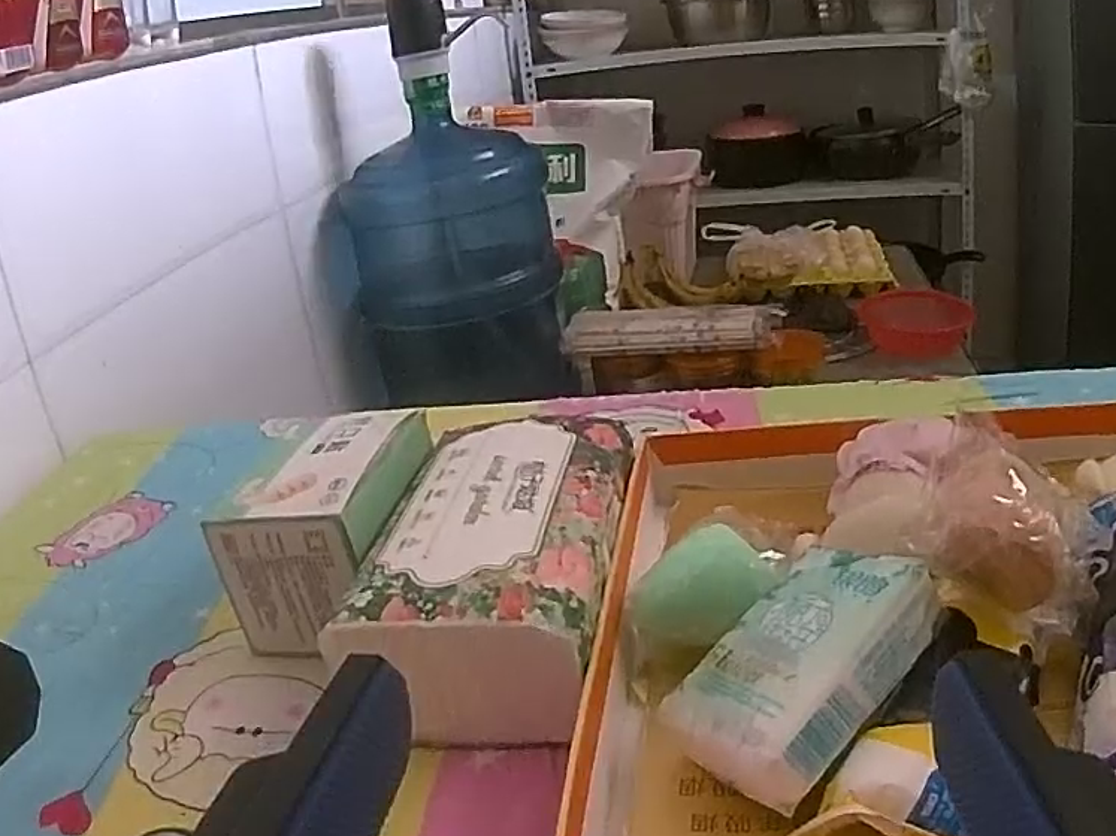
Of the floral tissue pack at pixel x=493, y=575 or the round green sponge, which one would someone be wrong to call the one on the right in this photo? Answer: the floral tissue pack
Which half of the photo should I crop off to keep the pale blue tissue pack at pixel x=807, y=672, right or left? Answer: left
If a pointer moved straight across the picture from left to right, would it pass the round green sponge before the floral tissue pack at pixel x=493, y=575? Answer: no
